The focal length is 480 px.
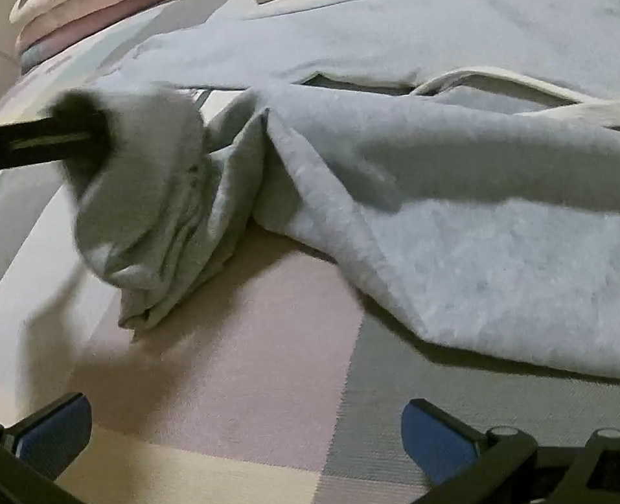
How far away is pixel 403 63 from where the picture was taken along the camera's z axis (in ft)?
1.201

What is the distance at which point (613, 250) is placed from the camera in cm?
18.8

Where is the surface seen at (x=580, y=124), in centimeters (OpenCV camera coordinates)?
(12.9, -6.2, 19.7)

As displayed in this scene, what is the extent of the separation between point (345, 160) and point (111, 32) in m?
1.060

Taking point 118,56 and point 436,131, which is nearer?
point 436,131

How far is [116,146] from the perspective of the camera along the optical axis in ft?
0.674

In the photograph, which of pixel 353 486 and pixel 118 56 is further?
pixel 118 56

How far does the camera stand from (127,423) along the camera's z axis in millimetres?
227

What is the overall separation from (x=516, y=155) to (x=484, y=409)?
11.5 centimetres

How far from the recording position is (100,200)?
211mm

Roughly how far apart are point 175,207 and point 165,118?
46 millimetres

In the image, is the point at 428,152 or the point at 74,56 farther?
the point at 74,56

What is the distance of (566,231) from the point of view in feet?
0.670

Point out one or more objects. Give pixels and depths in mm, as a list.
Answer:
- cuff (160, 206): 232 mm

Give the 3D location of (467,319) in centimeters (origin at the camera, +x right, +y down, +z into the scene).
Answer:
(6.5, 2.6, 18.9)

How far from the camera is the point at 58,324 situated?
30.4 cm

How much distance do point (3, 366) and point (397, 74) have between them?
1.196 feet

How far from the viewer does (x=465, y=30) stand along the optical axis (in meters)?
0.376
